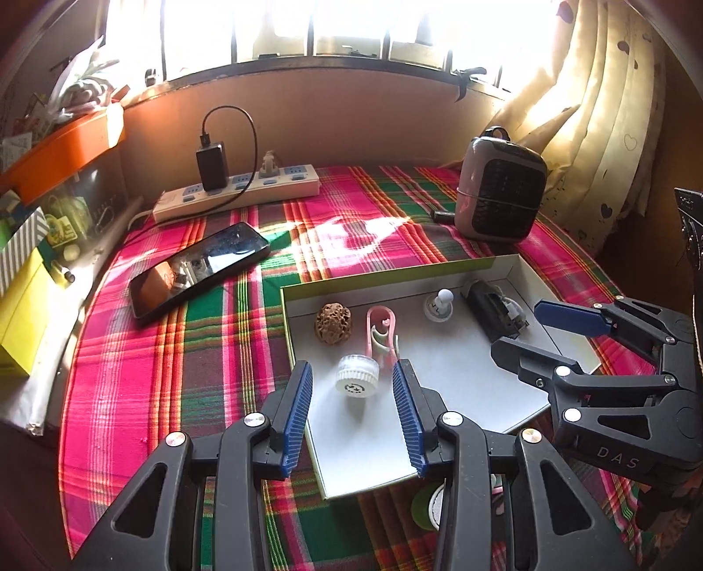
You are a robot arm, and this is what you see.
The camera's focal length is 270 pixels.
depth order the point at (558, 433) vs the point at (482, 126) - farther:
The point at (482, 126)
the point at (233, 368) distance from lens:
18.6 cm
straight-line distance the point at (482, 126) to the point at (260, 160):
48.1 cm
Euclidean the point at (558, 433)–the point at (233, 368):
20.3 cm
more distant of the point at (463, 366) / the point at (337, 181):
The point at (337, 181)
